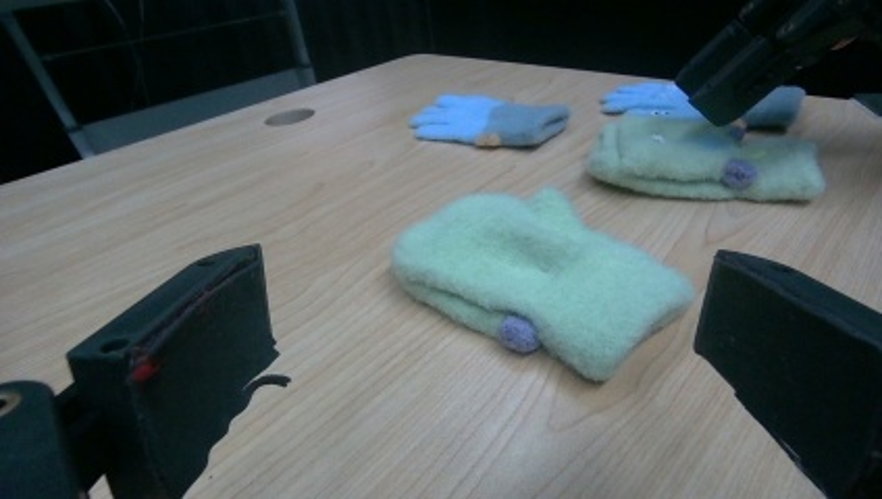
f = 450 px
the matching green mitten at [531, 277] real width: 101 mm.
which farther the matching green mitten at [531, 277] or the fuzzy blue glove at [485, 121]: The fuzzy blue glove.
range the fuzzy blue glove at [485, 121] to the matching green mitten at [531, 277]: 202 mm.
